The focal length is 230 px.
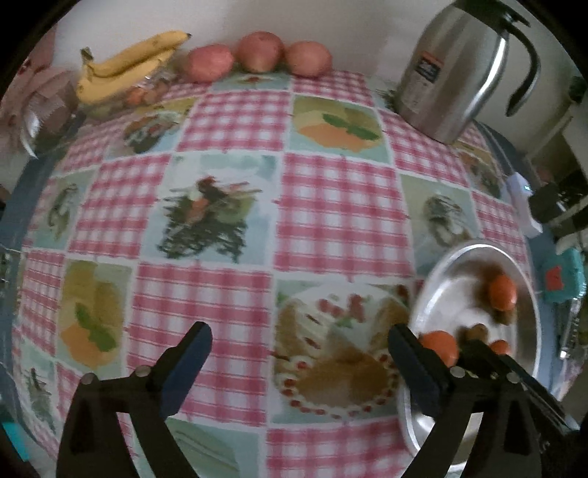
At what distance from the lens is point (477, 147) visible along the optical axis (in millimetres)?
270

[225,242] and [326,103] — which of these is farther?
[326,103]

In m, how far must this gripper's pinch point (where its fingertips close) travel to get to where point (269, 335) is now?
0.041

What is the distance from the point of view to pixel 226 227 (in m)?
0.181

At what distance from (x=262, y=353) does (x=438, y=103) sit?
350mm

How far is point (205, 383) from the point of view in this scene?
141 millimetres

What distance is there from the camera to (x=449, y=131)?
9.16 inches

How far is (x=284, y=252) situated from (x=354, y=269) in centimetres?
5.8

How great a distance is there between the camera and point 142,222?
175 mm

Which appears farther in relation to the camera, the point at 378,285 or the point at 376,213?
the point at 376,213

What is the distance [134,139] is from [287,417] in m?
0.347

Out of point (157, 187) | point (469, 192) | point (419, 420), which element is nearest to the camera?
point (419, 420)

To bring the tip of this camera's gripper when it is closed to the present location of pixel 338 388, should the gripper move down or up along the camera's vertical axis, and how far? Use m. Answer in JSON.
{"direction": "down", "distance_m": 0.064}

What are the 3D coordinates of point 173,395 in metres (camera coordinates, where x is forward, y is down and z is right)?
(0.062, 0.050, -0.045)

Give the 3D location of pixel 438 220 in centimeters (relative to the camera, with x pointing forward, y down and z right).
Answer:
(20.5, -4.1, 15.0)

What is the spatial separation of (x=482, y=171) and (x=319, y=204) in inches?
11.60

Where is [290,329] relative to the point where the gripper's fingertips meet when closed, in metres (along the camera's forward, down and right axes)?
(0.031, 0.018, -0.005)

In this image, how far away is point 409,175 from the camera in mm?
218

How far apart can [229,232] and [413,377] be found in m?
0.164

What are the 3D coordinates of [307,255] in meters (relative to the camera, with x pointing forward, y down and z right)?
(0.180, -0.002, 0.008)

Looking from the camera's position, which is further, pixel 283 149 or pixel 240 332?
pixel 283 149

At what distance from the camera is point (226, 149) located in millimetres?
206

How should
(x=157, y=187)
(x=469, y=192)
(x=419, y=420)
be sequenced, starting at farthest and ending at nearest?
(x=469, y=192) > (x=157, y=187) > (x=419, y=420)

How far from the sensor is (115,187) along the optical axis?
18.3 cm

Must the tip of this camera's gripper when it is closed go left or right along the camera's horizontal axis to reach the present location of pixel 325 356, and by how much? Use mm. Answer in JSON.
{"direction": "right", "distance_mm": 21}

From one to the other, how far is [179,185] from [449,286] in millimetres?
277

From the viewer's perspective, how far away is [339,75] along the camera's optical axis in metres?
0.281
